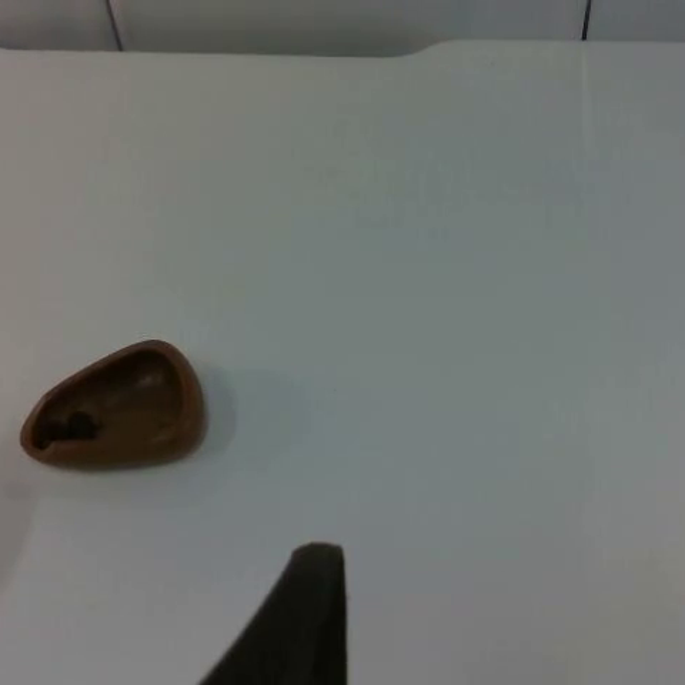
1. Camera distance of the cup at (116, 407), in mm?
478 mm
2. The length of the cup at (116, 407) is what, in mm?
95 mm
